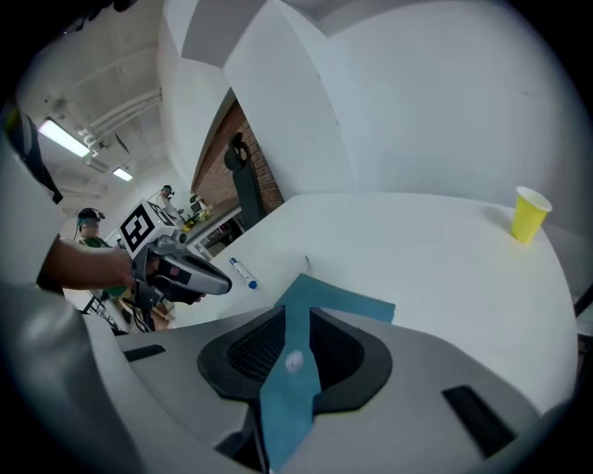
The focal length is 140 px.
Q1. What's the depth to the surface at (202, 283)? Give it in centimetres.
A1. 17.1 cm

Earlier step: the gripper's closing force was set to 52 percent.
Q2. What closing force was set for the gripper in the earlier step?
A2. The closing force was set to 52 percent.

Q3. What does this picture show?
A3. A wide-angle view from a gripper over a white table with a few items on it, with another hand-held device at the left and people in the background.

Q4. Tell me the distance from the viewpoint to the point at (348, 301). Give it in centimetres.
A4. 15.7 cm

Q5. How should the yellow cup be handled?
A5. Grip it gently around its sides so that it isn't crushed or tipped over.

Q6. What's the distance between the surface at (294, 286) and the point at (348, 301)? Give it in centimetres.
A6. 8.9 cm

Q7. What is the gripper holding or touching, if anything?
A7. It has a flat teal piece of material between its dark jaws.

